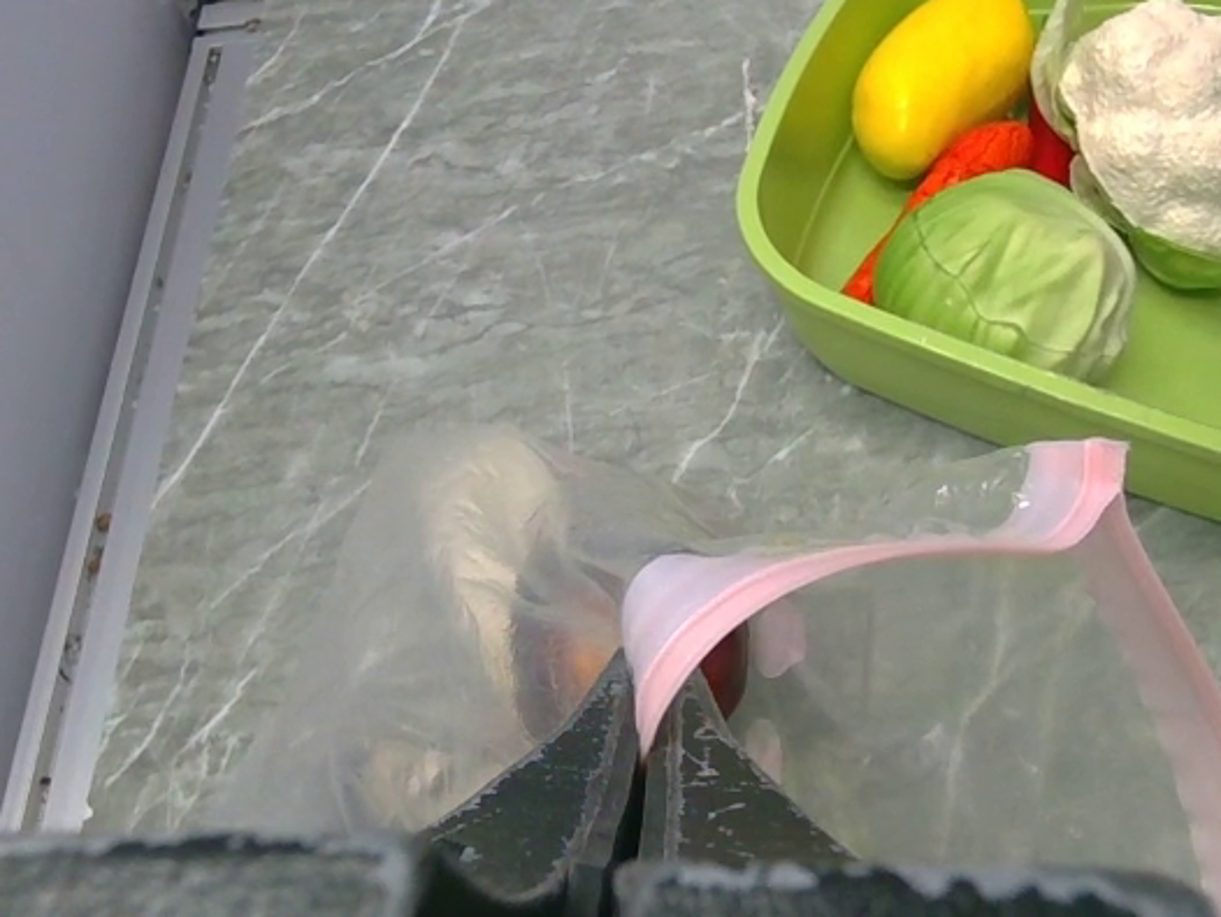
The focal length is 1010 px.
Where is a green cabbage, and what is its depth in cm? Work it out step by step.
Location: (1003, 265)
Endpoints: (900, 221), (1131, 305)
Size in pixels = sqrt((1131 - 900)^2 + (305 - 221)^2) = 246 px
Actual size: about 9.1 cm
Distance from the camera = focal length * actual size / size in pixels = 1010 * 9.1 / 246 = 37.4 cm
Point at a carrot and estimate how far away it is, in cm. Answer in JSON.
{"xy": [1003, 145], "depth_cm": 44.4}
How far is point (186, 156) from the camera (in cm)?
56.0
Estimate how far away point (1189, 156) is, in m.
0.396
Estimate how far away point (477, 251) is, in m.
0.493
